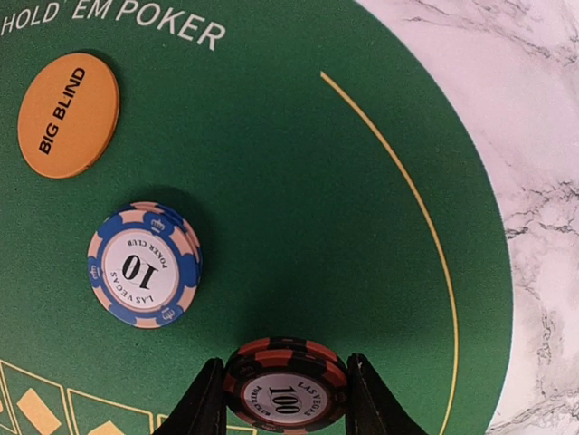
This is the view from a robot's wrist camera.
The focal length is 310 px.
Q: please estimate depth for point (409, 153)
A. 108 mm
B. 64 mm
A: A.
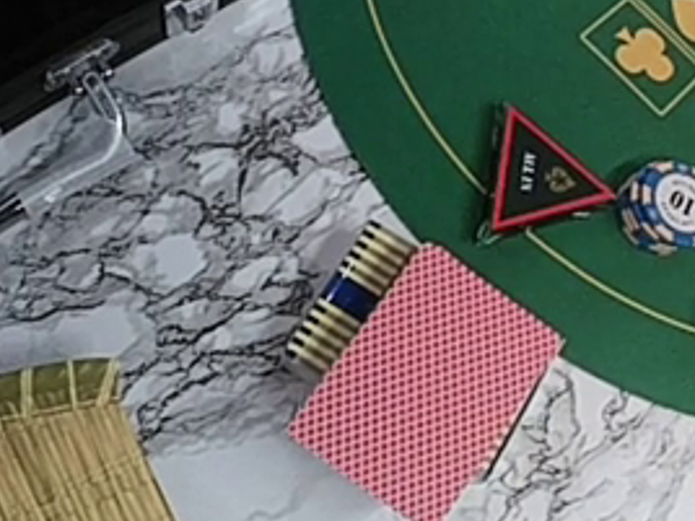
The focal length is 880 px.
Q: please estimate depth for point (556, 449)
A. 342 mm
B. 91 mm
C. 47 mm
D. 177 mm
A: A.
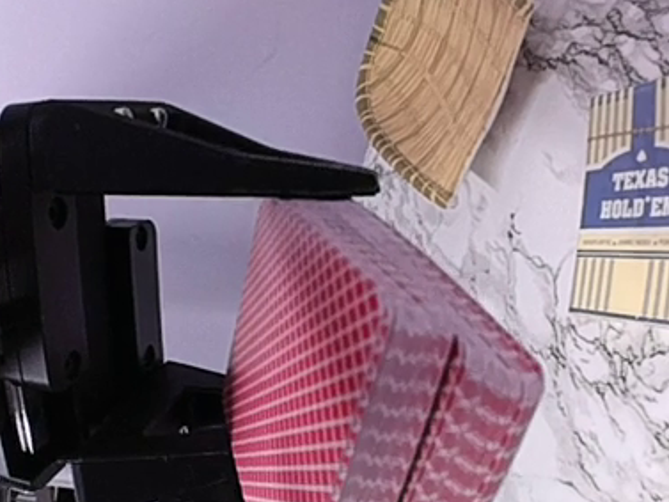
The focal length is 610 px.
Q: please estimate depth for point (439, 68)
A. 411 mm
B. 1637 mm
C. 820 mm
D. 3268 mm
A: A.
